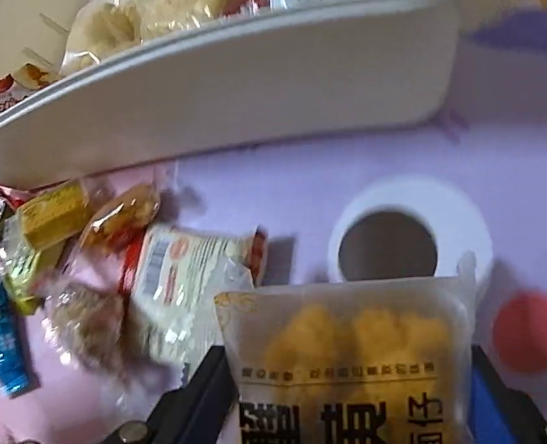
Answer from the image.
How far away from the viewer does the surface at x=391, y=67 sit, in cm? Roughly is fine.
Around 12 cm.
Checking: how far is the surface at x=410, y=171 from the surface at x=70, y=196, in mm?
Around 182 mm.
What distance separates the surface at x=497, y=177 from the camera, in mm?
Around 146 mm.
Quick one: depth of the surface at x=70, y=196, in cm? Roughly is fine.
Around 21 cm.
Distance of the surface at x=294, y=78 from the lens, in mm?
Around 127 mm.
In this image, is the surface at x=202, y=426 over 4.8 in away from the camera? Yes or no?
No.
